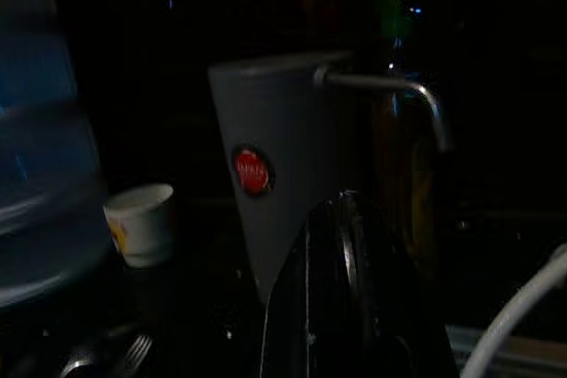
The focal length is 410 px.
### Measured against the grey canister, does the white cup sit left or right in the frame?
left

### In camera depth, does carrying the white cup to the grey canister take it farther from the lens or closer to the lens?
closer

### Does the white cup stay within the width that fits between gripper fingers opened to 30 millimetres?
No

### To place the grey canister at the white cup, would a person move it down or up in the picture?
down

